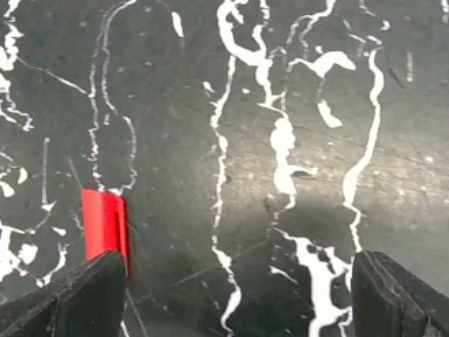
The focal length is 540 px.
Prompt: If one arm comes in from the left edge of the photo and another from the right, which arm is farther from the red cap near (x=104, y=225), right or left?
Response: right

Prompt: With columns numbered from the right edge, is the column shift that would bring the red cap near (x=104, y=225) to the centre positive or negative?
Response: negative

